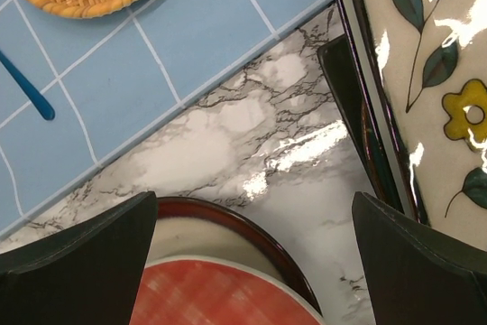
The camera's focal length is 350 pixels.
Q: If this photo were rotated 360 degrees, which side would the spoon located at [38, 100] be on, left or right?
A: left
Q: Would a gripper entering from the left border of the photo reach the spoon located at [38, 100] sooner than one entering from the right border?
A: yes
